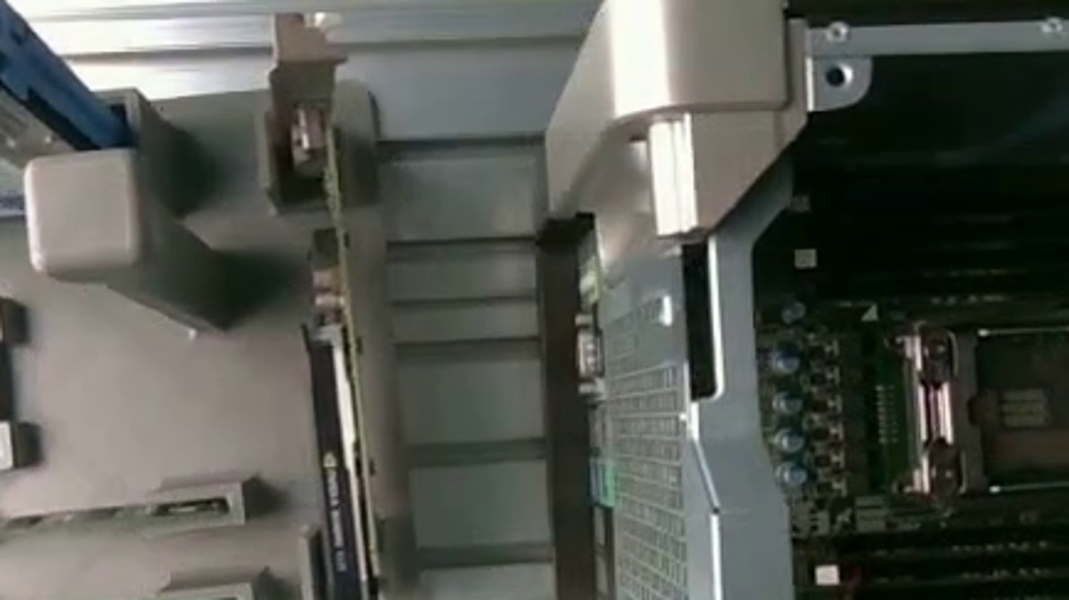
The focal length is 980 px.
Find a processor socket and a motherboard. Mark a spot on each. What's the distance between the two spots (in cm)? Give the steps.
Processor socket: pixel (1025, 406), depth: about 36.8 cm
Motherboard: pixel (1003, 351), depth: about 36.8 cm
Difference in the image plane: about 2.2 cm
Depth difference = 36.8 - 36.8 = 0.0 cm
Straight-line distance = sqrt(difference in the image plane^2 + depth difference^2) = sqrt(2.2^2 + 0.0^2) = 2.2 cm
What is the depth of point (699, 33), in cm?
21.4
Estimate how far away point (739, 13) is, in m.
0.214
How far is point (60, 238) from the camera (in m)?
0.230
